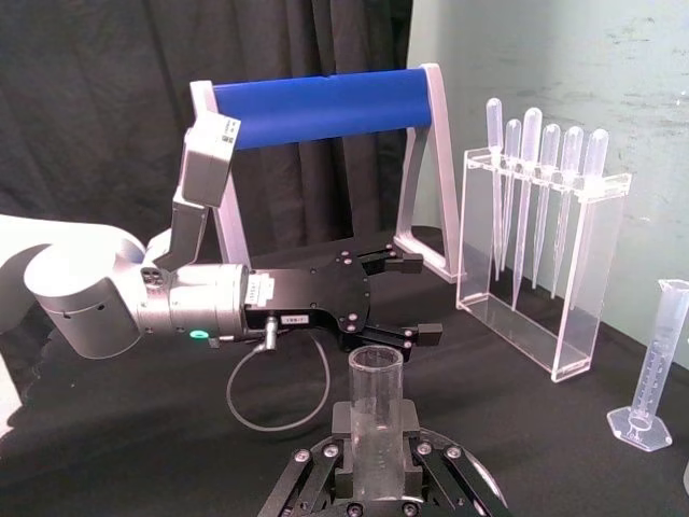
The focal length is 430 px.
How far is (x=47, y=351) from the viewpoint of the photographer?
0.50 m

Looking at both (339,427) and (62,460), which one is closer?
(339,427)

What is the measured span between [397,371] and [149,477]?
0.950 feet

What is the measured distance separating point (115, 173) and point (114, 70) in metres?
0.24

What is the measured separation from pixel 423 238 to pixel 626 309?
0.39 meters

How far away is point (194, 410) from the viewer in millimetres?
395

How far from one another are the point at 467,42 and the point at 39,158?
1.07 m

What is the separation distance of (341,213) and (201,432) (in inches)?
28.46

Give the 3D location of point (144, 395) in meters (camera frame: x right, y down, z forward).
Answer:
(-0.203, 0.130, 0.419)

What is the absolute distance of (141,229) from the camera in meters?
1.12

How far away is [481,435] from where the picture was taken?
1.138ft

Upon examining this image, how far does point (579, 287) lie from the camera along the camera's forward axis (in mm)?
360

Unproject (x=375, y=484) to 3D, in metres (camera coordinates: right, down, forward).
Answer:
(0.009, 0.073, 0.140)

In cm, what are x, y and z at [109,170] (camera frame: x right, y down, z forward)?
(-59.6, -23.5, 104.7)

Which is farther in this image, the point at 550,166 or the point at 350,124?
the point at 350,124

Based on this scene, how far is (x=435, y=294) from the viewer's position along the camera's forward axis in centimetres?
55.8

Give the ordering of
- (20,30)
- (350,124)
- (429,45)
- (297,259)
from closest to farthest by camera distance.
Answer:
1. (350,124)
2. (297,259)
3. (20,30)
4. (429,45)

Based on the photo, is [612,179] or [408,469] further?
[612,179]

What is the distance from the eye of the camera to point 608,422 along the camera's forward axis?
34.8 cm

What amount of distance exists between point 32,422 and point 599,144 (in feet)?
1.81

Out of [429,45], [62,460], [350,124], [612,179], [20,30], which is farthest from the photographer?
[429,45]

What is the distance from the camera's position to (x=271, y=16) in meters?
0.92

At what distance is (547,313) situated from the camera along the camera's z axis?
49.1 cm
